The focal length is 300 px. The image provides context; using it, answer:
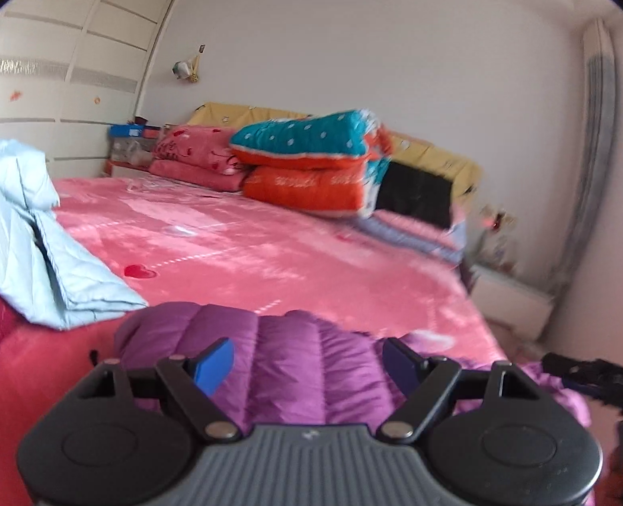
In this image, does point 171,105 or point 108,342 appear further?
point 171,105

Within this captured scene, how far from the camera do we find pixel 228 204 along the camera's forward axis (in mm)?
1099

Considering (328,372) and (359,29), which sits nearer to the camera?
(328,372)

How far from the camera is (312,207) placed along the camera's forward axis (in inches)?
48.13

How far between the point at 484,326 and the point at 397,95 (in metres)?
1.443

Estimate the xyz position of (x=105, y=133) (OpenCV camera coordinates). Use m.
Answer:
(-1.639, -0.989, 1.838)

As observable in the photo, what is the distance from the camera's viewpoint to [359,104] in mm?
1608

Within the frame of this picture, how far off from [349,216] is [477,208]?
0.864m

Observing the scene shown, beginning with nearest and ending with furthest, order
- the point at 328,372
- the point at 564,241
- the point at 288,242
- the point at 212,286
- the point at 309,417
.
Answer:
the point at 309,417 → the point at 328,372 → the point at 212,286 → the point at 288,242 → the point at 564,241

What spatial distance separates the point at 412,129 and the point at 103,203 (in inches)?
61.26

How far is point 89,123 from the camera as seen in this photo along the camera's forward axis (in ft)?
5.420

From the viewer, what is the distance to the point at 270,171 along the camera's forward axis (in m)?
1.275

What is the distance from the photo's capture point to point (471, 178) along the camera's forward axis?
4.724 ft

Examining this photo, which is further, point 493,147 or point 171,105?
point 171,105

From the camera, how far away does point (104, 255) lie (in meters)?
0.405

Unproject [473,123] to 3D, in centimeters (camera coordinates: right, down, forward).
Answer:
(93.3, -76.3, 143.0)

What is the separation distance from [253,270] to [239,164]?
925 millimetres

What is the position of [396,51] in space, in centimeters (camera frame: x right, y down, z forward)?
(51.7, -123.8, 146.7)

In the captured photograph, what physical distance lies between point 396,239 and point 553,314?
1.090 metres

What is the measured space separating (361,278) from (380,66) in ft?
4.850

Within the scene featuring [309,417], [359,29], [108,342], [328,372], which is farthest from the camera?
[359,29]

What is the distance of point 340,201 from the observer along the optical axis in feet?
3.821

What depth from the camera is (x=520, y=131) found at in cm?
134.0
